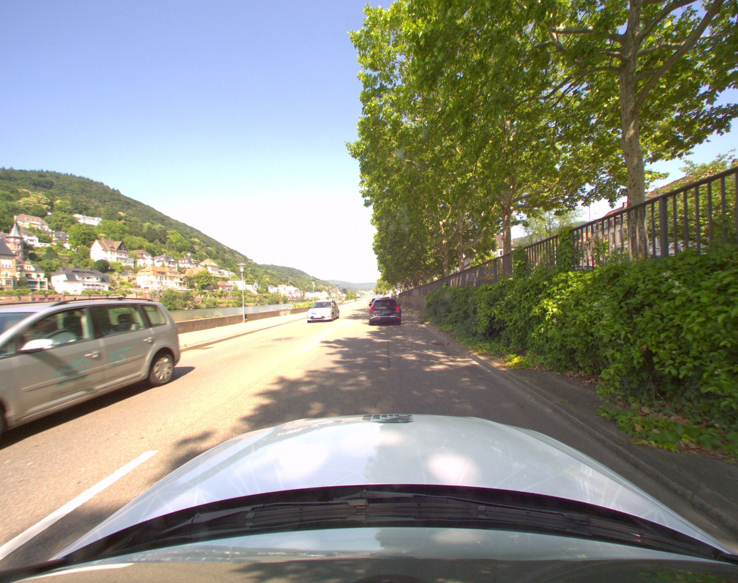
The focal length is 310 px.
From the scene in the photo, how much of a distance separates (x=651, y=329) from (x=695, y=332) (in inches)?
18.9

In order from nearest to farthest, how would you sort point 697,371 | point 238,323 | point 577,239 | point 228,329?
point 697,371 < point 577,239 < point 228,329 < point 238,323

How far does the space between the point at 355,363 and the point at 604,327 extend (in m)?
4.90

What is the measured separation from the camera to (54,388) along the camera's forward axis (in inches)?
158

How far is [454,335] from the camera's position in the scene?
10277 mm

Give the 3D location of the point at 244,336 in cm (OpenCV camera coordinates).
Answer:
(-585, 213, 1477)

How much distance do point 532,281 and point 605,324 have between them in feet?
8.97

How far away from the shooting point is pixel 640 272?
353 centimetres

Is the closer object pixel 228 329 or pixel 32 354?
pixel 32 354

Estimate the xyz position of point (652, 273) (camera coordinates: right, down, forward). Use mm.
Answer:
(3315, -209, 3424)

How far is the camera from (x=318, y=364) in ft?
23.0

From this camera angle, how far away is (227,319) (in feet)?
63.9

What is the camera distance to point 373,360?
751 centimetres

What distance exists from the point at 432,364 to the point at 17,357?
21.5 feet

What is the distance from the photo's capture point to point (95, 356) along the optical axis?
4580 millimetres

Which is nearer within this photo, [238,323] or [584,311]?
[584,311]

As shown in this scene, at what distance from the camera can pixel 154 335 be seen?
5758mm

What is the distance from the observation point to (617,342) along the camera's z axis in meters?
3.79

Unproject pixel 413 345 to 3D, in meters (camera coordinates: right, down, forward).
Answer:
(1.48, 1.74, 9.90)

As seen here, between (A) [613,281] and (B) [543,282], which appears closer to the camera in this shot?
(A) [613,281]

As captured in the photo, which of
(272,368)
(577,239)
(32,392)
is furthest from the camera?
(272,368)

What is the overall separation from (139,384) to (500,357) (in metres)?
7.18

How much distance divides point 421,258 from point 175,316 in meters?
35.6
